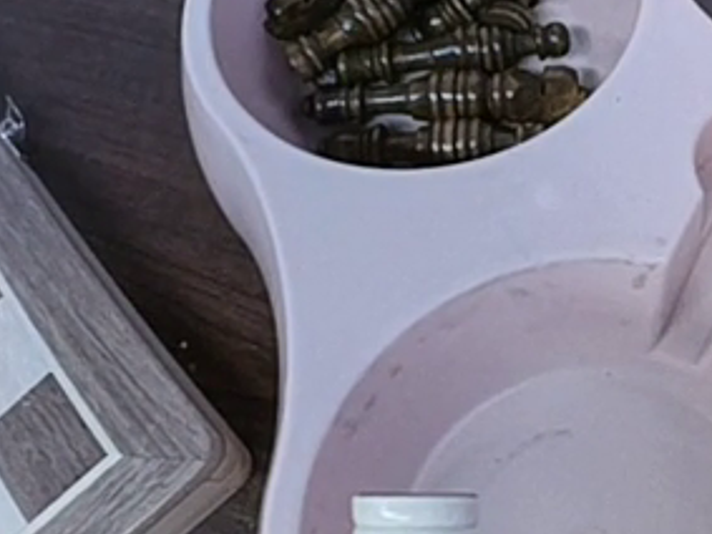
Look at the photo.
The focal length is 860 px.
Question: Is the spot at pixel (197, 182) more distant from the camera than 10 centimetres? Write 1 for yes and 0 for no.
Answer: 1

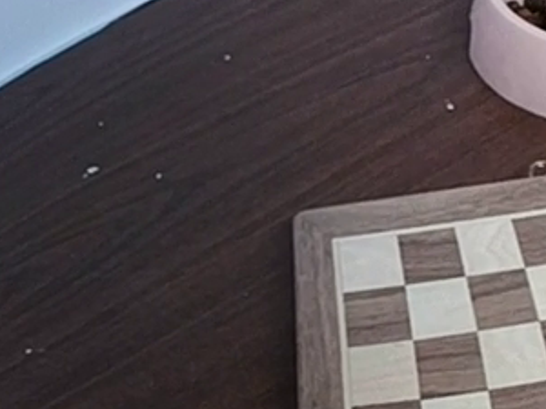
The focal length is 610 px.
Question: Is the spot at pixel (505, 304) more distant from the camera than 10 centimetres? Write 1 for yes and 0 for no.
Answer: 1

